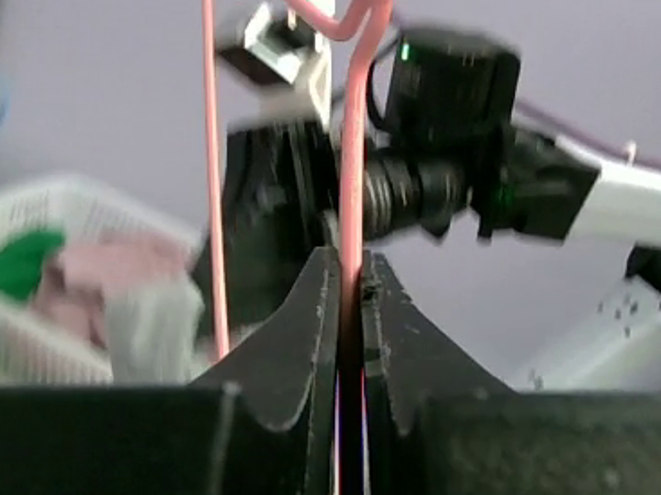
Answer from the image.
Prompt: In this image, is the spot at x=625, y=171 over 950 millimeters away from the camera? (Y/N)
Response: N.

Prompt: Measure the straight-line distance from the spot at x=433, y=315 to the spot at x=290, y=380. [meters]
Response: My estimate is 0.031 meters.

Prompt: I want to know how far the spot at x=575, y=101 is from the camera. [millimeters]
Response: It's roughly 775 millimeters from the lens.

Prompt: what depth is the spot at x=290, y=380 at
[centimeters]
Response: Depth: 8.4 centimeters.

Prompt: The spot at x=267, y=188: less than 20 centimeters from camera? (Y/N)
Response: N.

